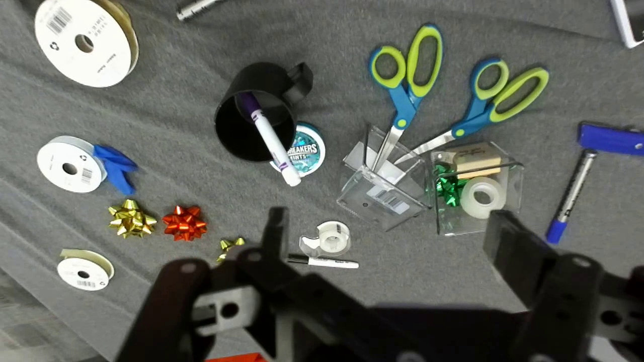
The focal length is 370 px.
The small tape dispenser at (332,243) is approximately 83 millimeters in width.
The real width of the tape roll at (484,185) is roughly 56 millimeters.
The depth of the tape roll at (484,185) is 460 millimeters.
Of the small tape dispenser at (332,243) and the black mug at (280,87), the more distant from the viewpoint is the small tape dispenser.
